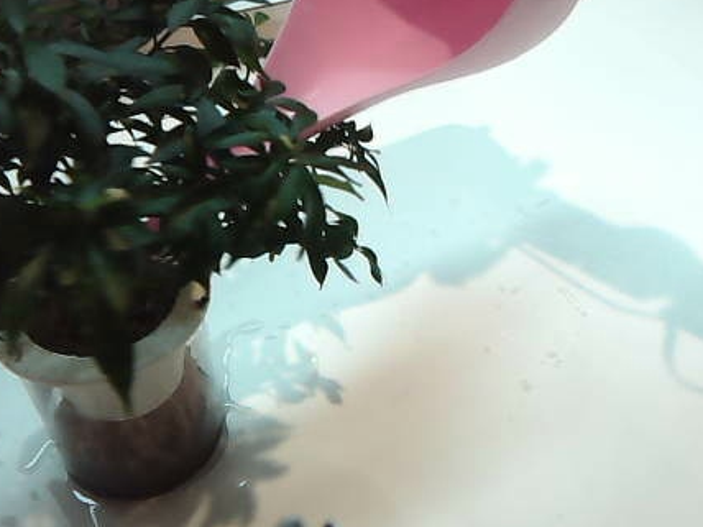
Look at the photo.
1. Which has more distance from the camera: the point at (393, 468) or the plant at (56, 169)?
point at (393, 468)
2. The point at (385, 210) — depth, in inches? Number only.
25.3
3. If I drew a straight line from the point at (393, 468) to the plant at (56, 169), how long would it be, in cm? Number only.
31.3
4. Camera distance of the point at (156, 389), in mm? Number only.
417
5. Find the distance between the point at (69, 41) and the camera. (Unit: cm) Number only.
24.3
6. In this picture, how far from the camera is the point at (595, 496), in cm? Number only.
46.8
